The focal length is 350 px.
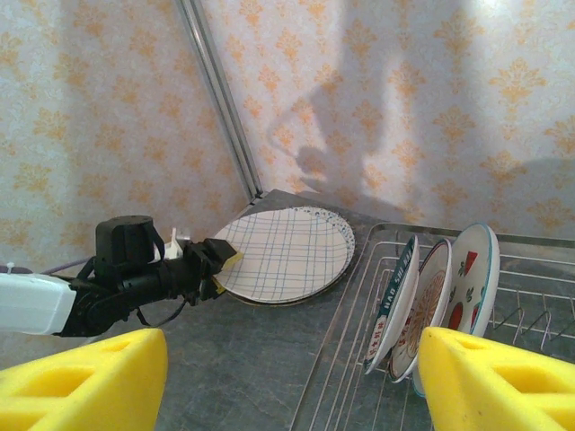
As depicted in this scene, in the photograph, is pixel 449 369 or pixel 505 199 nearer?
pixel 449 369

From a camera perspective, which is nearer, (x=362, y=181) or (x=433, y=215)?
(x=433, y=215)

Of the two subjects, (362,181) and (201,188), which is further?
(201,188)

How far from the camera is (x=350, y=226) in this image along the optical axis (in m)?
0.67

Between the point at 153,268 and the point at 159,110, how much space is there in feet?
1.20

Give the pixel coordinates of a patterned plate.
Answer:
[430, 306]

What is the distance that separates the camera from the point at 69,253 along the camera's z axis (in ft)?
2.10

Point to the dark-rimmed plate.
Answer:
(395,301)

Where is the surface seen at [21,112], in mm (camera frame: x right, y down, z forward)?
(-418, -155, 538)

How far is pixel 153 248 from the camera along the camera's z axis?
474mm

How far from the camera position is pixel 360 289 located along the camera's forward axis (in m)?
0.59

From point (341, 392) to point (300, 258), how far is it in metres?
0.24

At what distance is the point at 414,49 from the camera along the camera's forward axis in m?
0.48

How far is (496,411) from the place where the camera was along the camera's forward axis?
0.199ft

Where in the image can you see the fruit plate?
[469, 274]

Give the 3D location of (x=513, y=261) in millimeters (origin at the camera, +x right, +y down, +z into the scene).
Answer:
(358, 79, 561)

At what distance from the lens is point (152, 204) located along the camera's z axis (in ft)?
2.44

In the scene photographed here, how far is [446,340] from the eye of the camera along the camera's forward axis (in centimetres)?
8.0

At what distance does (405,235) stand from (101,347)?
0.64 meters

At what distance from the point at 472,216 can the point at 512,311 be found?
0.16 meters
